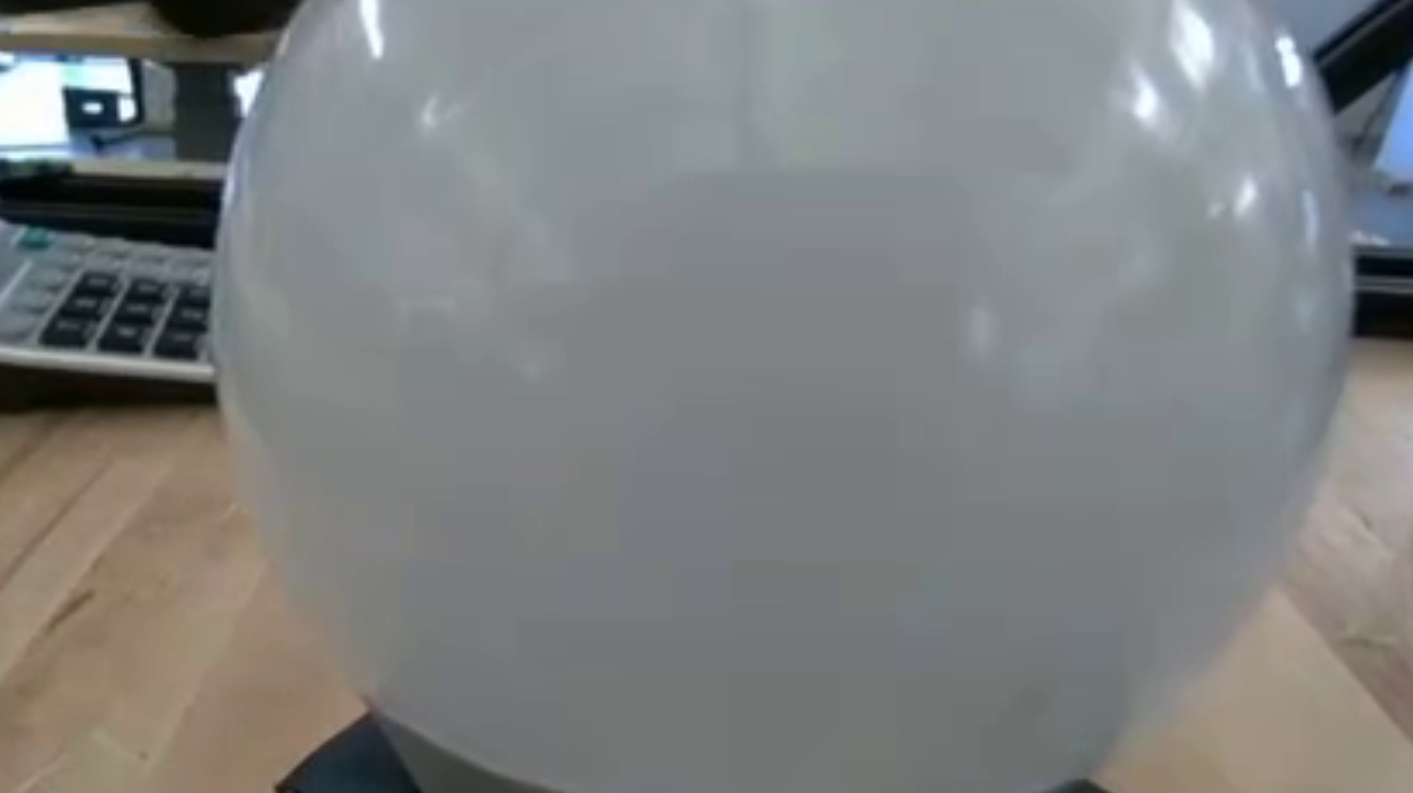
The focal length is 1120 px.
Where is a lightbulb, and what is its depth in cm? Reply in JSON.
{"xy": [784, 415], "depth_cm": 4.7}
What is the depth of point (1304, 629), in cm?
23.6
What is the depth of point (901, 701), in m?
0.052
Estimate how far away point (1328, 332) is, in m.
0.052
